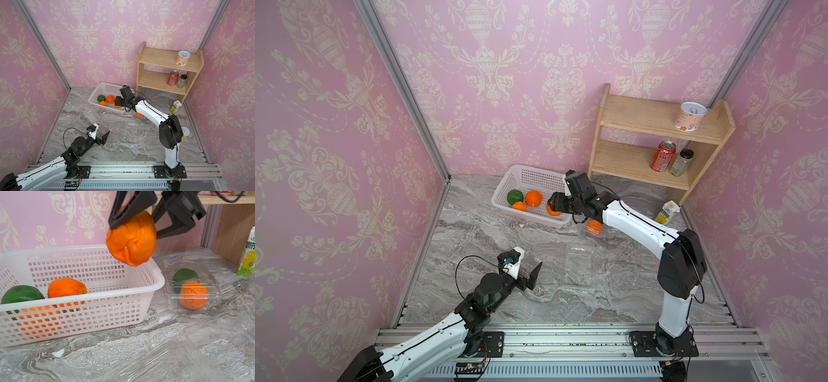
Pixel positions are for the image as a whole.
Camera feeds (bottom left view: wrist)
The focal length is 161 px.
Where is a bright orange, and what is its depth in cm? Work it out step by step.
Position in the image: (193, 294)
Opposite edges: (180, 293), (207, 296)
Size in the image = sqrt((207 - 180)^2 + (296 - 293)^2) = 27 px
True size ≈ 6.1 cm
Distance from the camera = focal length * true size / size in the image = 161 * 6.1 / 27 = 36.4 cm
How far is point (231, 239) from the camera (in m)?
0.65
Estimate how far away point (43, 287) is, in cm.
44.8
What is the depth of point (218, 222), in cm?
77.4
